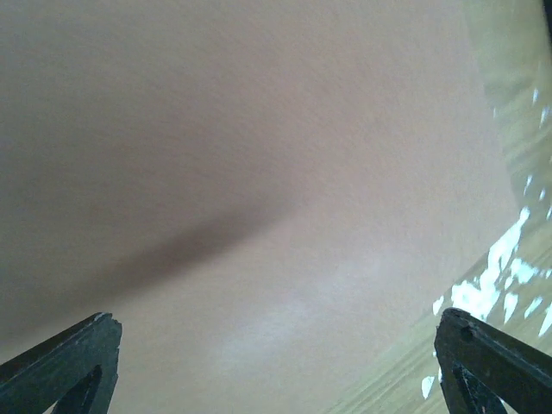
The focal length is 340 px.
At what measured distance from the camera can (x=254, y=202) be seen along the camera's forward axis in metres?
0.133

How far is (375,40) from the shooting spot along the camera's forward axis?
0.497ft

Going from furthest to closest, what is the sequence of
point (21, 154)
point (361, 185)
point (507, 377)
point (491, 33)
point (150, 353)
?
point (491, 33), point (361, 185), point (150, 353), point (21, 154), point (507, 377)

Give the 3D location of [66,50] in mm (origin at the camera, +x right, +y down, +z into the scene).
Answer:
(-64, -49, 103)

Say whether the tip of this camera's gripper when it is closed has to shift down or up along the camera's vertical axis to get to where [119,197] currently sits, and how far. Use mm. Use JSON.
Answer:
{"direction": "up", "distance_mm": 39}

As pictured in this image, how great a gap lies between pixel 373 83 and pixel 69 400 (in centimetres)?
15.8

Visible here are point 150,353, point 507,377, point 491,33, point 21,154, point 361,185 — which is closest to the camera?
point 507,377

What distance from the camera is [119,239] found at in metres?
0.114

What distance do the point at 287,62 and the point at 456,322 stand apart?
108 millimetres

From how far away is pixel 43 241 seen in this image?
0.104 meters

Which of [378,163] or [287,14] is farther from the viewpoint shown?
[378,163]

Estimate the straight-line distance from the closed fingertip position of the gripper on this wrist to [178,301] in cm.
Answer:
4.6

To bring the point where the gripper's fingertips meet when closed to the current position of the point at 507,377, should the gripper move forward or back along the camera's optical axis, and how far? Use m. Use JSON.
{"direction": "back", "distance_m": 0.029}

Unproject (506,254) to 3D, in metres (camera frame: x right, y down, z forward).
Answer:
(0.143, 0.027, 0.207)

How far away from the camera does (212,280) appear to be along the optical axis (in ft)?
0.421

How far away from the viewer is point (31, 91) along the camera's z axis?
10.0 centimetres

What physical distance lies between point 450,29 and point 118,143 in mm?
169

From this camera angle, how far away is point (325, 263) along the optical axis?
0.491 ft

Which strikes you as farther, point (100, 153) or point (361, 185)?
point (361, 185)

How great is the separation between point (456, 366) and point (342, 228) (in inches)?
2.99

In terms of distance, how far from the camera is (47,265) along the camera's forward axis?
10.5 centimetres

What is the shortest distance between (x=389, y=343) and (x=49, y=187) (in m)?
0.162

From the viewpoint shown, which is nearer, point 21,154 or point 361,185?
point 21,154

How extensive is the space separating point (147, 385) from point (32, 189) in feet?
0.254

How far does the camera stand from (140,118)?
113 millimetres

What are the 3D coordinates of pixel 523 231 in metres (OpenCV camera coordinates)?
(0.157, 0.013, 0.212)

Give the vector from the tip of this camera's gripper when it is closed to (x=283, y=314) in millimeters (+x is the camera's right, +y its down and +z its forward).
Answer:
(3, 10, 47)
